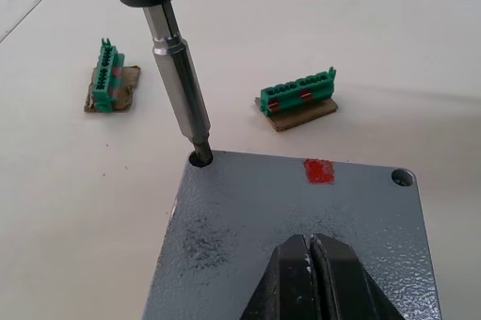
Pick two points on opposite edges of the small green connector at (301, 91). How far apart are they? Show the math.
Actual span: about 4.1 cm
Opposite edges: (259, 105), (333, 81)
Span in pixels = sqrt((333 - 259)^2 + (105 - 81)^2) = 78 px
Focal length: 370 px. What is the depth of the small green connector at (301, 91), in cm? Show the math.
Depth = focal length * actual span / span in pixels = 370 * 4.1 / 78 = 19.4 cm
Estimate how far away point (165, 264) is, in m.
0.090
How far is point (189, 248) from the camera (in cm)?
9.3
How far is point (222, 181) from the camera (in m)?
0.105
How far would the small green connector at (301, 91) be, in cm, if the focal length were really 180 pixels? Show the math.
Depth = focal length * actual span / span in pixels = 180 * 4.1 / 78 = 9.5 cm
